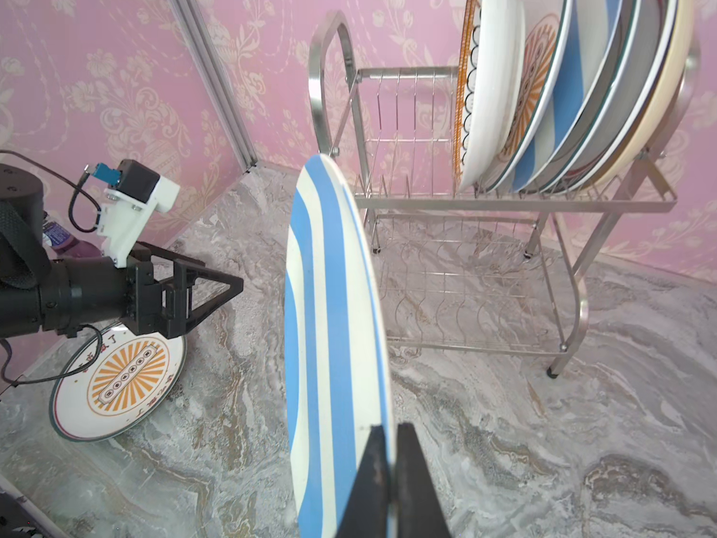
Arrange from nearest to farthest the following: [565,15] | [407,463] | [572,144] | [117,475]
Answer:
1. [407,463]
2. [565,15]
3. [572,144]
4. [117,475]

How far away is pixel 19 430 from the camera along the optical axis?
0.559 m

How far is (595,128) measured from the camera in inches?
8.99

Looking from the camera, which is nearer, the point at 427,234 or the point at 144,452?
the point at 144,452

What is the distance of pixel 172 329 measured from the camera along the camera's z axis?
324mm

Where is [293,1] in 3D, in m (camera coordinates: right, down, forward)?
(-0.116, -0.460, 0.592)

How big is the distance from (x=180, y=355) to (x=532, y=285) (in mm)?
633

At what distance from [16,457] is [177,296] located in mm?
461

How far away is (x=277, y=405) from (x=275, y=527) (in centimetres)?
14.2

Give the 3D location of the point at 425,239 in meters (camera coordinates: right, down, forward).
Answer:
(0.147, -0.060, 0.683)

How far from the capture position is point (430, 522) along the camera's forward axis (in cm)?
6.2

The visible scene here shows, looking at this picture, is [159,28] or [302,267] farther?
[159,28]

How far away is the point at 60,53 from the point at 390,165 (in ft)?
1.978

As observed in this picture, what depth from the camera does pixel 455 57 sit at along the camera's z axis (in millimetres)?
512

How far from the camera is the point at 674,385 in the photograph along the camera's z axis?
0.448 metres

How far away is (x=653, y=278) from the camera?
1.822 ft

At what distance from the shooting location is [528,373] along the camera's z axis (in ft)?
1.611

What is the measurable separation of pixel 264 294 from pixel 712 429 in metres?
0.735

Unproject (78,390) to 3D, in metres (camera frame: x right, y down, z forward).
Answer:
(-0.446, 0.181, 0.574)

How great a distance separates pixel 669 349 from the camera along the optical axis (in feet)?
1.572

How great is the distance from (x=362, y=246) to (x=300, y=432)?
11.7 centimetres

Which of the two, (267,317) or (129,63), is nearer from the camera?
(267,317)

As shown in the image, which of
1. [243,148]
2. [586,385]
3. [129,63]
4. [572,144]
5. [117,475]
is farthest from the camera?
[243,148]
